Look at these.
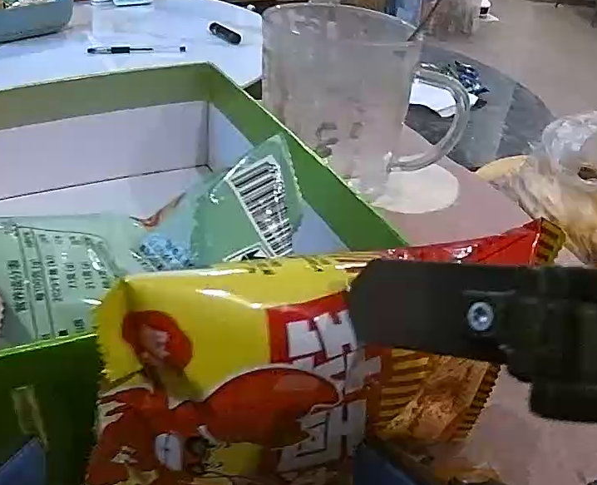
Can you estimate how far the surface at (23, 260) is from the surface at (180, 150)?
20.4 cm
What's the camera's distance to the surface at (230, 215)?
20.6 cm
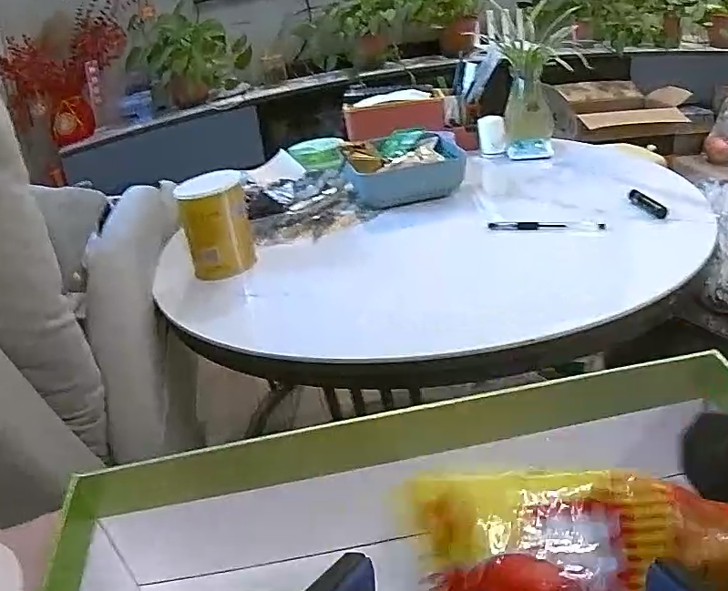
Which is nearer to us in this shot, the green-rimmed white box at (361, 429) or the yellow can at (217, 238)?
the green-rimmed white box
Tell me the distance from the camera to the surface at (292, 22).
231.1 cm
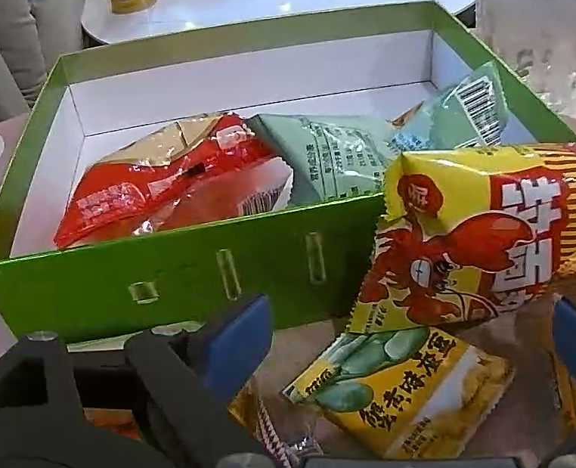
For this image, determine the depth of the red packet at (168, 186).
24.2 cm
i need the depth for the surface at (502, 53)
34.6 cm
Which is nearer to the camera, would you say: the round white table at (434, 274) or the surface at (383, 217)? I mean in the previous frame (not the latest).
the round white table at (434, 274)
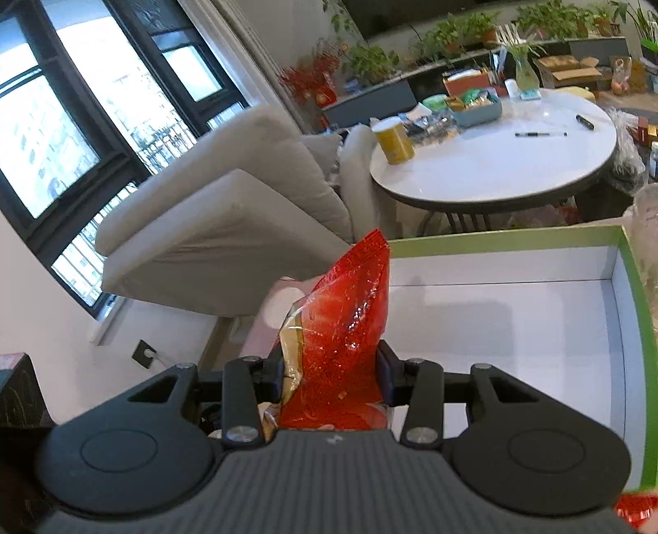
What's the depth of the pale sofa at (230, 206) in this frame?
42.2 cm
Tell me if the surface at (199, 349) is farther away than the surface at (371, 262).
yes
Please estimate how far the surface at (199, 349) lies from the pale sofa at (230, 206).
101.6 cm
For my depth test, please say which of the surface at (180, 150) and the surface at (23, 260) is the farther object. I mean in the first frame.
the surface at (180, 150)
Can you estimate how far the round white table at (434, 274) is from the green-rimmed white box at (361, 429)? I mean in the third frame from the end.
51.3 cm
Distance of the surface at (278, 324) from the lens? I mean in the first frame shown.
12.9 cm
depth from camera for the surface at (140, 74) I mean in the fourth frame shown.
123.5 cm
